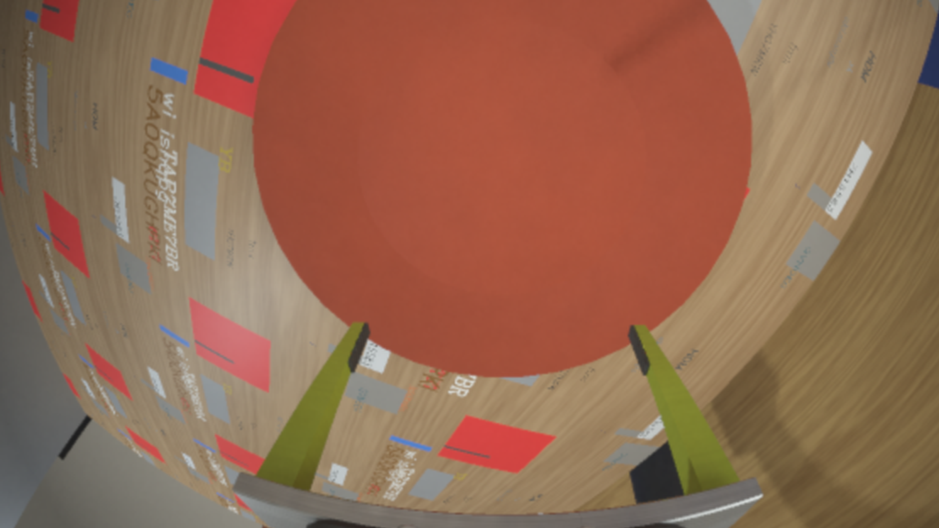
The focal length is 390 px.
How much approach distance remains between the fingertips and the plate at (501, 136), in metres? 0.080 metres
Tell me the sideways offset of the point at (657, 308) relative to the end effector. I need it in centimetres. right 9.1 centimetres
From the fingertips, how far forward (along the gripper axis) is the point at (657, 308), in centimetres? 6.7 centimetres
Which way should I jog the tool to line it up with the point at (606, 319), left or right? right
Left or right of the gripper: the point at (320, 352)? left
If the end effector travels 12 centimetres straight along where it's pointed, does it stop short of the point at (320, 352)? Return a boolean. false
